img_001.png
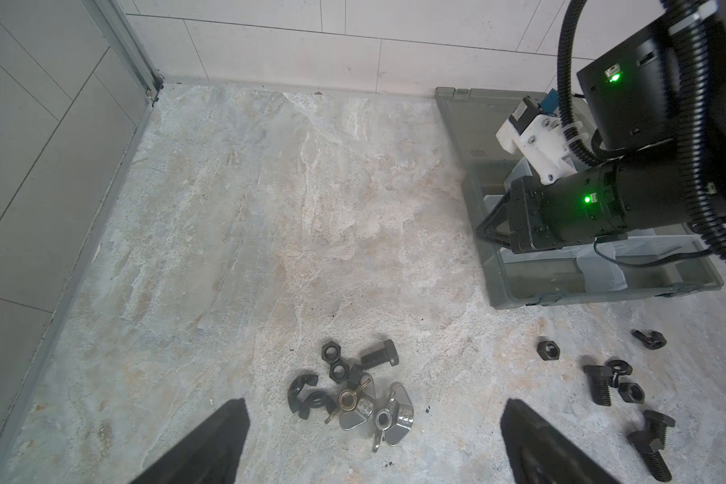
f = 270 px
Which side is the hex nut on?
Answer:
right
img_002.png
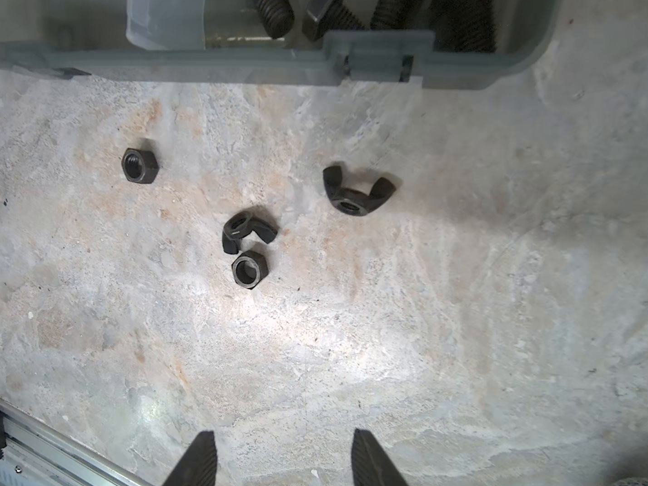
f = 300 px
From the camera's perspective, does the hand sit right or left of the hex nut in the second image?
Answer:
right
